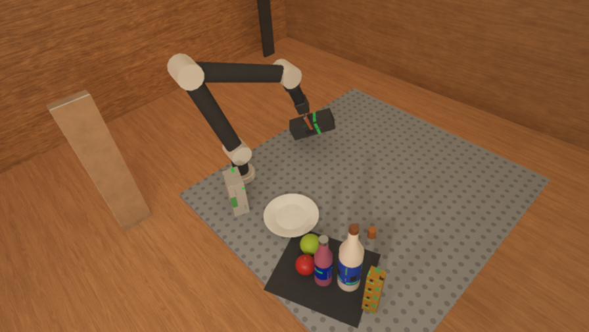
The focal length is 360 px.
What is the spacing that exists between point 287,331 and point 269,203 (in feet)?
2.499

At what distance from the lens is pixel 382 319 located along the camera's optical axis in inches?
44.65

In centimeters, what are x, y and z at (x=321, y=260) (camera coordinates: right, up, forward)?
(8.5, -29.5, 112.5)

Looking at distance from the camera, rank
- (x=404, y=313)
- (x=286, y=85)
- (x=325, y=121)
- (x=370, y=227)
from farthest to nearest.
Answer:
(x=325, y=121), (x=286, y=85), (x=370, y=227), (x=404, y=313)

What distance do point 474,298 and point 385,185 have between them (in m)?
0.897

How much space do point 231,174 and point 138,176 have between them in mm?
1601

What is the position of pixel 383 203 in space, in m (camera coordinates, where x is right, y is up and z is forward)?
(0.365, -0.155, 1.475)

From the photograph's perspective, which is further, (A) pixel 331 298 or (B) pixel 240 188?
(B) pixel 240 188

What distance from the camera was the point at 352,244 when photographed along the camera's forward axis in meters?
1.057

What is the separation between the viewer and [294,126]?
168.8cm

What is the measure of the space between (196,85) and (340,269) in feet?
2.504

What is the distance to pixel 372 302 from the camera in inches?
43.40

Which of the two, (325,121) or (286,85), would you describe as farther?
(325,121)

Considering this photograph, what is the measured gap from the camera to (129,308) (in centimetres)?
194.8

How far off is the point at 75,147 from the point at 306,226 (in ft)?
4.241

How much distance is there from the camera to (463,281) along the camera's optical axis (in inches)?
47.76

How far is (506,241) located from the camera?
7.001 ft

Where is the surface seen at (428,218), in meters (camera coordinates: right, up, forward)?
(0.527, -0.205, 1.411)

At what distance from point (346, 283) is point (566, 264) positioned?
1596 mm

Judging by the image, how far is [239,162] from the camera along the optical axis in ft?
4.948

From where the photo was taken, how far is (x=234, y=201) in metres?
1.407

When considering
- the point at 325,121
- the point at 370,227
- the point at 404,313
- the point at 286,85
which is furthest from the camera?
the point at 325,121
